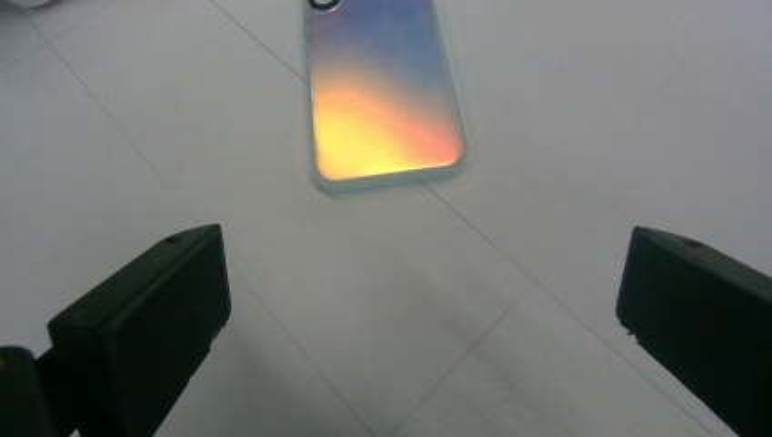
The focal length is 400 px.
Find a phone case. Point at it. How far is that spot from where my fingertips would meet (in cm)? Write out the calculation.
Where the fingertips would meet: at (416, 241), depth: about 11.2 cm
Phone case: at (385, 111), depth: about 20.6 cm
Forward = object depth - fingertip depth = 20.6 - 11.2 = 9.4 cm
Right of the fingertips: about -0.9 cm
Down from the fingertips: about -6.2 cm
Total distance = sqrt(forward^2 + right^2 + down^2) = sqrt(9.4^2 + (-0.9)^2 + (-6.2)^2) = 11.3 cm
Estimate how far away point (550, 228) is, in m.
0.18
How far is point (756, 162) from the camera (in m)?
0.18
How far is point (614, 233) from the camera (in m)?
0.18
